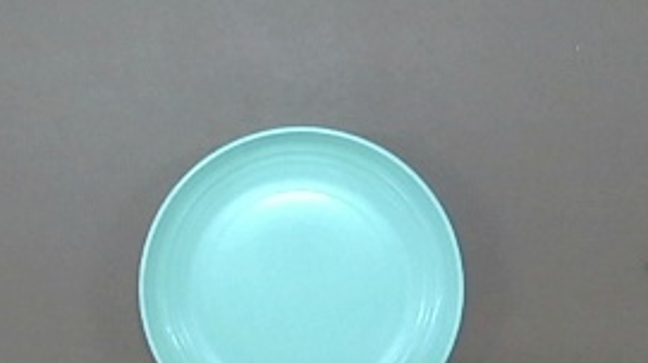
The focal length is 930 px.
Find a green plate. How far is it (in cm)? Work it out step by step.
Position in the image: (304, 290)
Edges: (139, 287), (462, 287)
Apparent span = 462 − 139 = 323 px
True span ≈ 19.7 cm
Depth = focal length × true span / apparent span = 930 × 19.7 / 323 = 56.7 cm
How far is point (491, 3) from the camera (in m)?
0.581
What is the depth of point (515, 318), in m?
0.592
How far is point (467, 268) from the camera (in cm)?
59.0
